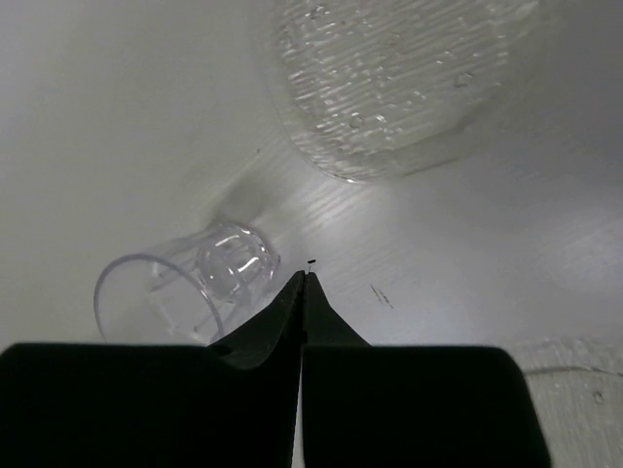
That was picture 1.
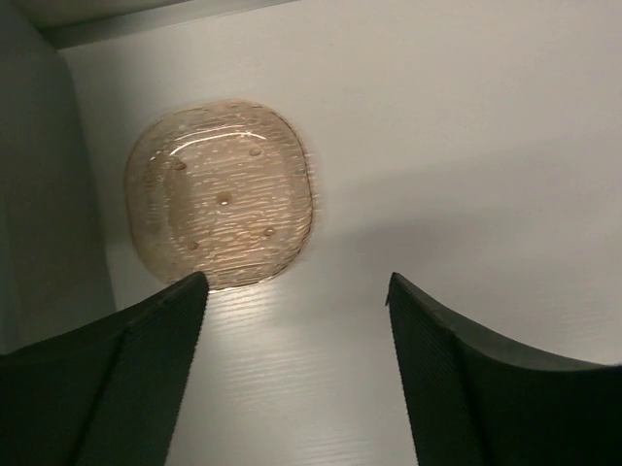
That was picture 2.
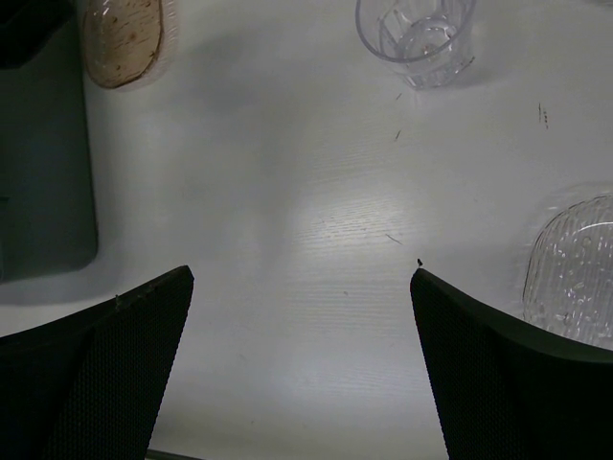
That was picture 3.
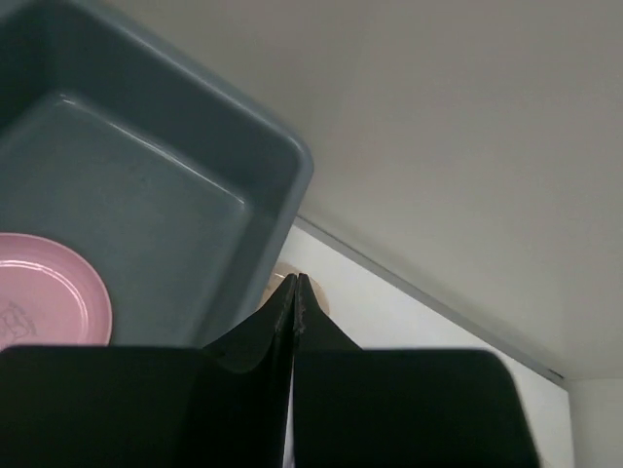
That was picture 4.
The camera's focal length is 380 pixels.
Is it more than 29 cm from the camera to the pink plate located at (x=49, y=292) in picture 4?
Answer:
yes
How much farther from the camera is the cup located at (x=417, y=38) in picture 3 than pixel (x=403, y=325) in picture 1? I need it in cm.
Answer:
8.3 cm
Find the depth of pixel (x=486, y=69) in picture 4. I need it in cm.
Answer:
36.1 cm
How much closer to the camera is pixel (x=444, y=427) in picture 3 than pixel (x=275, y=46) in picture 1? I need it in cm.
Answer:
11.8 cm
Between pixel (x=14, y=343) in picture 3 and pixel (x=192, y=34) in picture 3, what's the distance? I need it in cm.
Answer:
46.4 cm
